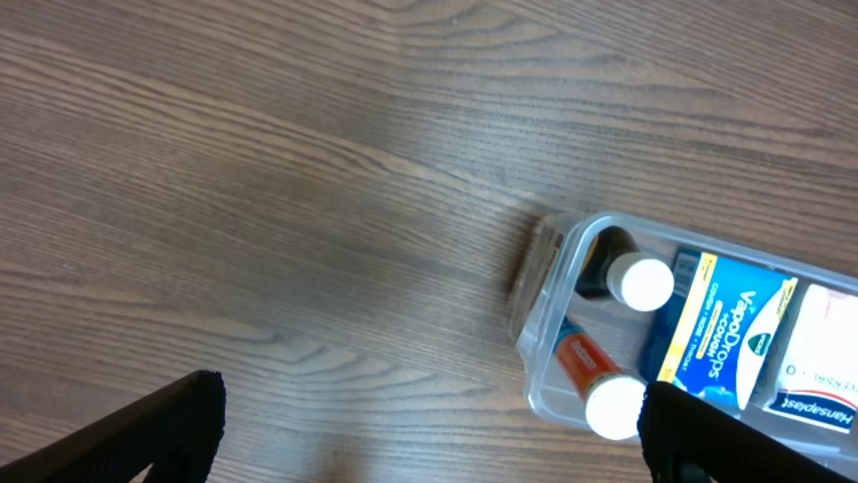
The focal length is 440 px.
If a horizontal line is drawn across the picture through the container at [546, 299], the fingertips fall below it.
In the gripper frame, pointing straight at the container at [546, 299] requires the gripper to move down.
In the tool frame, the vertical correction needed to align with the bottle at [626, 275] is 1.9 inches down.
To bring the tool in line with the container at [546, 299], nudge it right.
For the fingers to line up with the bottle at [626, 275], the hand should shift 4.2 inches to the right.
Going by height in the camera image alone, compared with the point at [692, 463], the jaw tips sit higher.
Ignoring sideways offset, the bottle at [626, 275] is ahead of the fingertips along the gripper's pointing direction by 5.2 inches.
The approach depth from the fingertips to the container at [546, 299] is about 6.1 inches.
